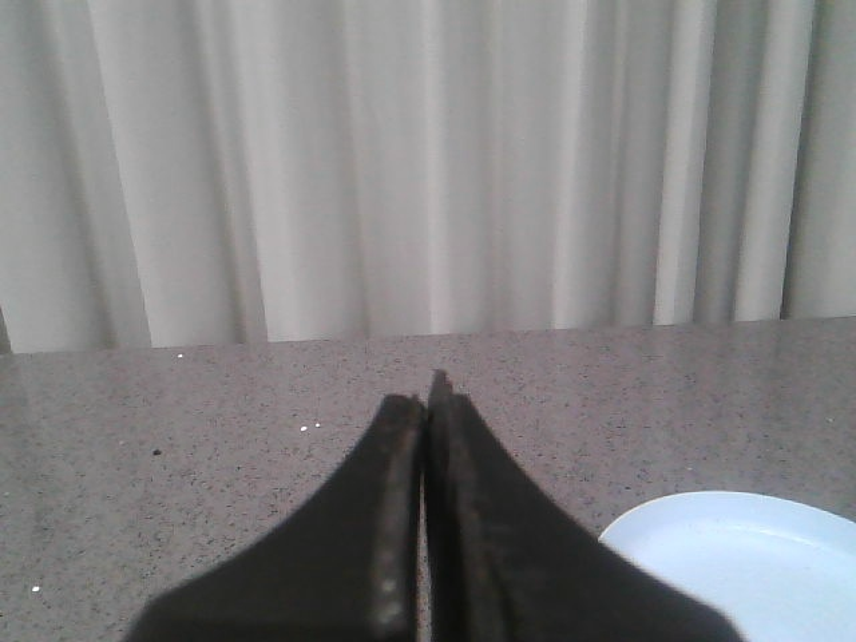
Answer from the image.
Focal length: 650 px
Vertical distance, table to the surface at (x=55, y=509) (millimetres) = 0
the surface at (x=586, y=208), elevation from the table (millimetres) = 130
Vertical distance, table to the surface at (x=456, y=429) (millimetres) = 228
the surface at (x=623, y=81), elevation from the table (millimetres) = 250
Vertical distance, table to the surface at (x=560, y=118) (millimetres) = 220
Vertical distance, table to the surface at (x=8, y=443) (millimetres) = 0
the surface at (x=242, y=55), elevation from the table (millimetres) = 296
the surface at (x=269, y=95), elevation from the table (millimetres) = 258
